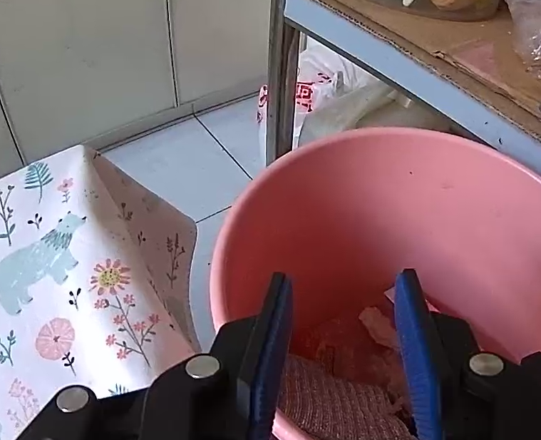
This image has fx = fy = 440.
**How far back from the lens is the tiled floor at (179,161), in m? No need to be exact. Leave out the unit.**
1.00

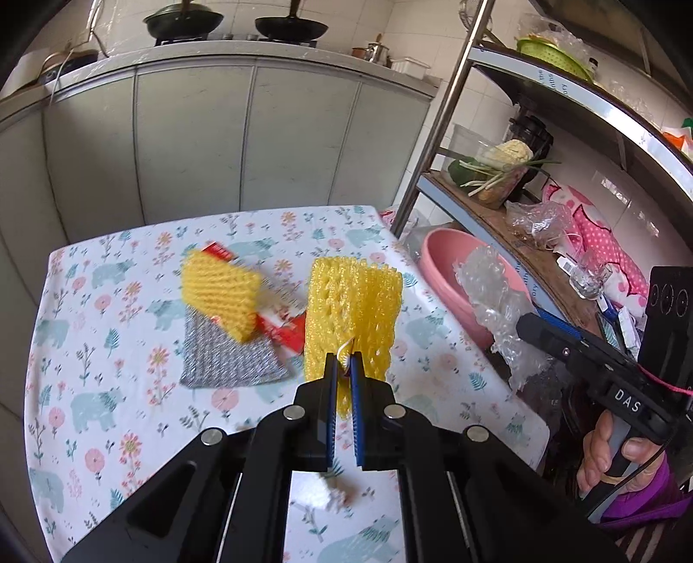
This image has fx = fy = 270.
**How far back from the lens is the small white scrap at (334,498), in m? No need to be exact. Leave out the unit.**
0.15

